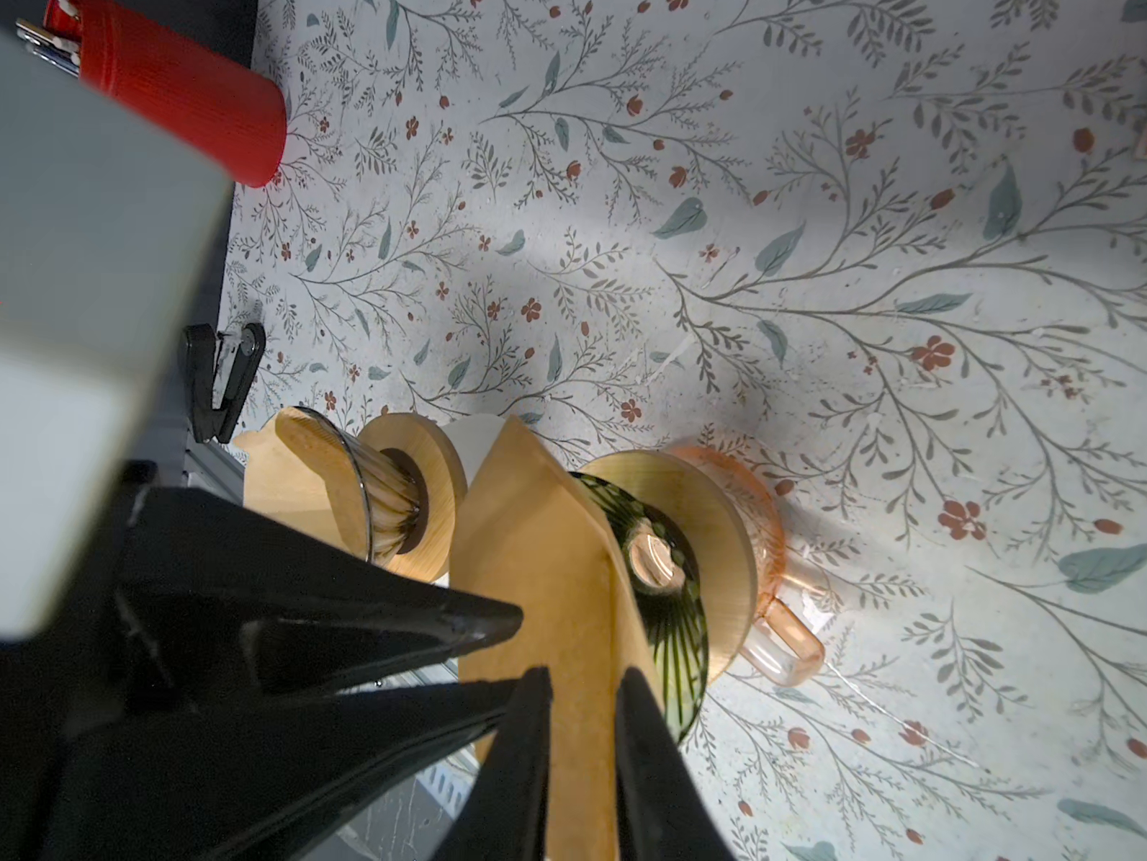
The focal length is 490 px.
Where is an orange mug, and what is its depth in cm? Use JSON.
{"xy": [783, 649], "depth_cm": 21.1}
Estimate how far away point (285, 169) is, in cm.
50.9
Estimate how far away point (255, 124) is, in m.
0.485
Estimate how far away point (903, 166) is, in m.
0.239
